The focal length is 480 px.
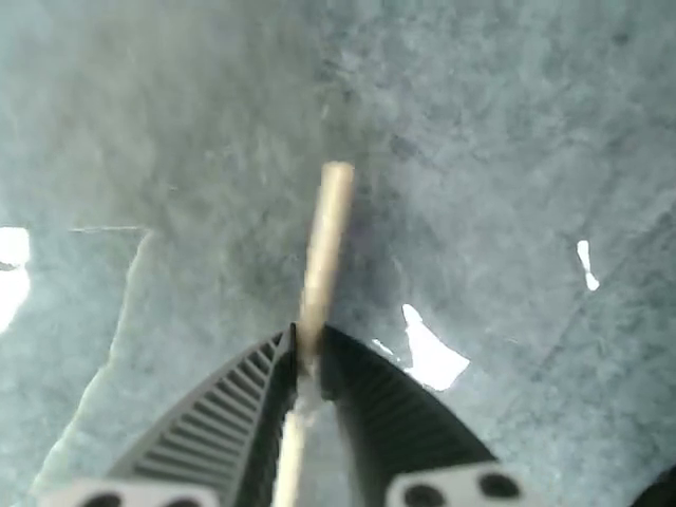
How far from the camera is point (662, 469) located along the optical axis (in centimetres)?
13.5

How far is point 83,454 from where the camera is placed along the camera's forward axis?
139 mm

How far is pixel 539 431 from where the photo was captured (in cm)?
13.2

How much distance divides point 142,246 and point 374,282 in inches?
2.33

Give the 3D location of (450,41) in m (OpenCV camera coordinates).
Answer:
(0.025, -0.046, 0.104)

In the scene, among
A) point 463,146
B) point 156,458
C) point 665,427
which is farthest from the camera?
point 665,427

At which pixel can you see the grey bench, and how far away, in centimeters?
(507,127), 10.9 centimeters

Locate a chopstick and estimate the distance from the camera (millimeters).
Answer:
[322, 248], 113 millimeters

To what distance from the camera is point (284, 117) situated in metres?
0.110

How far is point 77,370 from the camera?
131 mm

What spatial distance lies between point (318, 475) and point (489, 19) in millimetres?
125

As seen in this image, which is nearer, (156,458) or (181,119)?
(156,458)

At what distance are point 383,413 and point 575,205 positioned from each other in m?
0.067

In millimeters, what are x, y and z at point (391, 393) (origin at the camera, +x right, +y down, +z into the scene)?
(11, 29, 98)

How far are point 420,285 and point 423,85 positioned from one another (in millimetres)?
48

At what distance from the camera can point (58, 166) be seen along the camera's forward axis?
115 millimetres

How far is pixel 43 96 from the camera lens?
110 mm

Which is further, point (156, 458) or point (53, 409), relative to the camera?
point (53, 409)

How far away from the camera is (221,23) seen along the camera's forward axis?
0.105m
